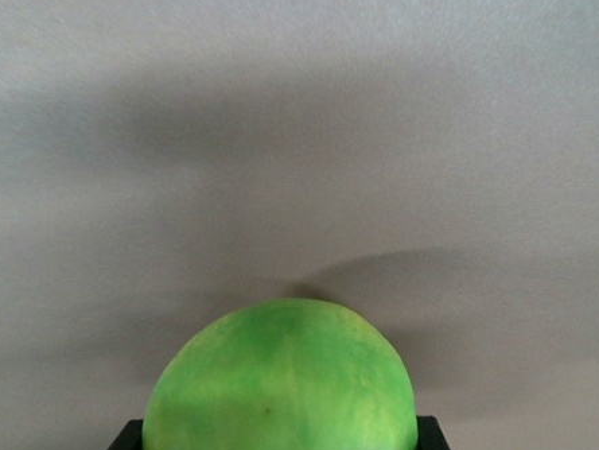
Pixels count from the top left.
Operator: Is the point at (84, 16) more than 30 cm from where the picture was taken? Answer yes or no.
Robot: no
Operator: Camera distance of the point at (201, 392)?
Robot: roughly 13 cm
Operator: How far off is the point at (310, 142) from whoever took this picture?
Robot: roughly 17 cm
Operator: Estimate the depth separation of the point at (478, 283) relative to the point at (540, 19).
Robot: roughly 3 cm
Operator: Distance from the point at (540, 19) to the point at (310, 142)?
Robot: roughly 8 cm
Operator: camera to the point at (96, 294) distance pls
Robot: roughly 20 cm
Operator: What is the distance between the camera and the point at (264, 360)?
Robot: roughly 13 cm
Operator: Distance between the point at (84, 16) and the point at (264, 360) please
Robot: roughly 12 cm
